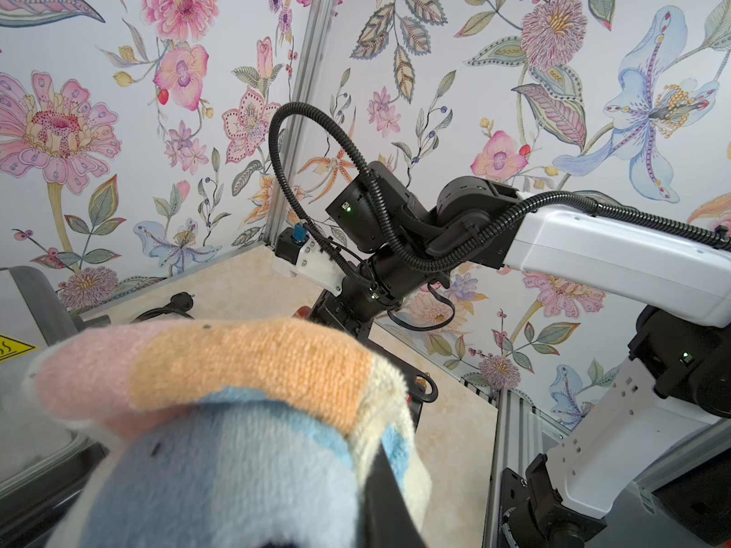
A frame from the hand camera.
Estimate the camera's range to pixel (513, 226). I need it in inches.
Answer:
around 10.5 inches
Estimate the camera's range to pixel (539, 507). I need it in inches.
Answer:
around 17.4 inches
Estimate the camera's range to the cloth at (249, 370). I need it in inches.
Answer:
around 2.9 inches
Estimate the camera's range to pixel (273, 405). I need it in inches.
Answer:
around 2.9 inches
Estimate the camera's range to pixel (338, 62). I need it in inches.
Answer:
around 27.2 inches
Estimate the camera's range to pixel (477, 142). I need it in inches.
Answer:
around 25.0 inches
